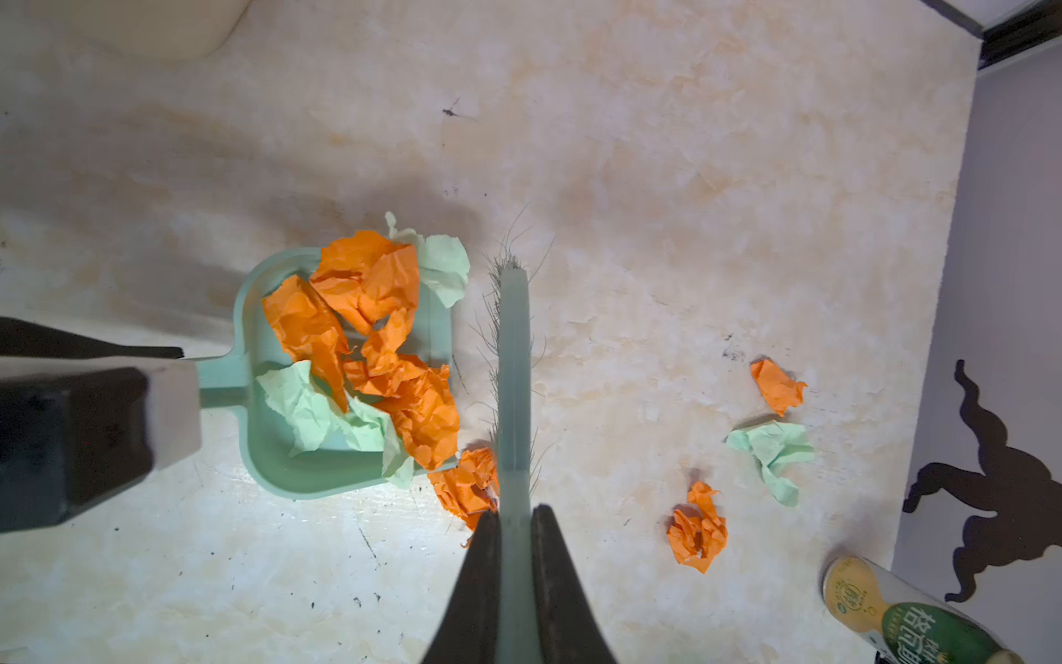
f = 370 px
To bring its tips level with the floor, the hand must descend twenty-one centimetres.
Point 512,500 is twenty-one centimetres above the floor.
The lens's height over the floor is thirty centimetres.
